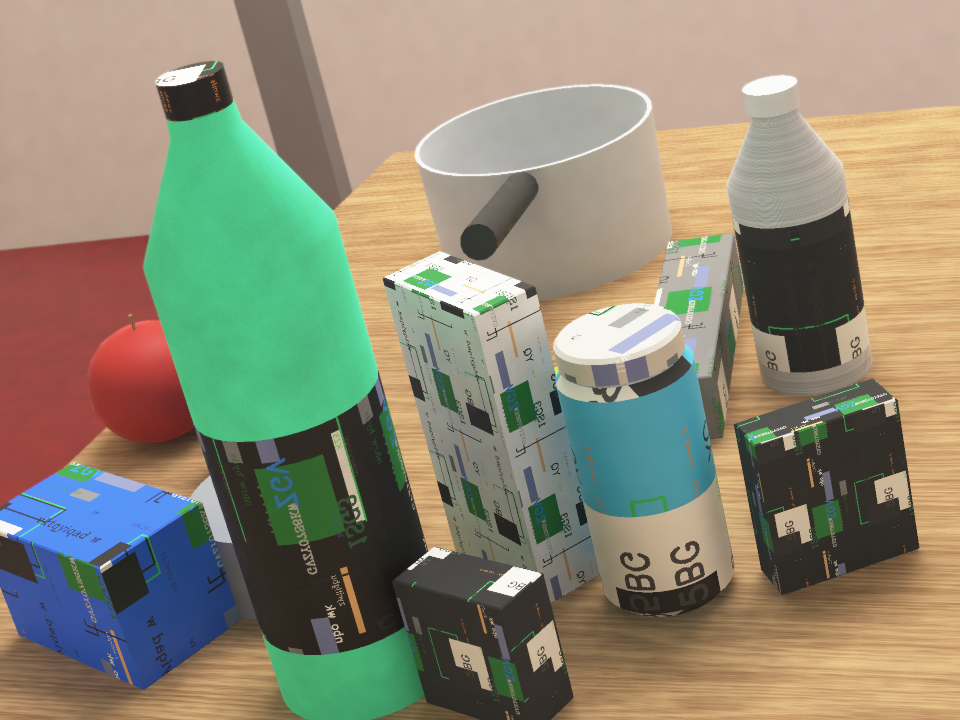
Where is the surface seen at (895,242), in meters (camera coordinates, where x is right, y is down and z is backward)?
(0.275, -0.078, -1.250)

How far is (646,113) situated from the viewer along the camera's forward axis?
1302 millimetres

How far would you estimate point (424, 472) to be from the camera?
3.633ft

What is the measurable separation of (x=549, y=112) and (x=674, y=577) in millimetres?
584

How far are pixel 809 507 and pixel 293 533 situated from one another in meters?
0.244

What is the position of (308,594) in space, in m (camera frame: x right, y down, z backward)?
(-0.079, 0.107, -0.866)

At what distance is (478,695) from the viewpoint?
34.10 inches

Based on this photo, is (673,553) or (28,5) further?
(28,5)

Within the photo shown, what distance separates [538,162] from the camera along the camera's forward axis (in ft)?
4.671

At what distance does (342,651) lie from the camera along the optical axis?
87.8 cm

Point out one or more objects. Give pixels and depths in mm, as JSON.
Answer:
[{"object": "box", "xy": [493, 417], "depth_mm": 909}]

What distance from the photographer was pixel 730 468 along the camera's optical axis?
40.62 inches

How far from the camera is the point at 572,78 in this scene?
3924mm

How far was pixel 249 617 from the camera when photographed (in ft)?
3.289

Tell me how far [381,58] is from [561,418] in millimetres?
3185

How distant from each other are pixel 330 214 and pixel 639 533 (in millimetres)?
211

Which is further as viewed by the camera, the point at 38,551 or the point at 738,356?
the point at 738,356

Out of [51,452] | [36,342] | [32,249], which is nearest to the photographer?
[51,452]
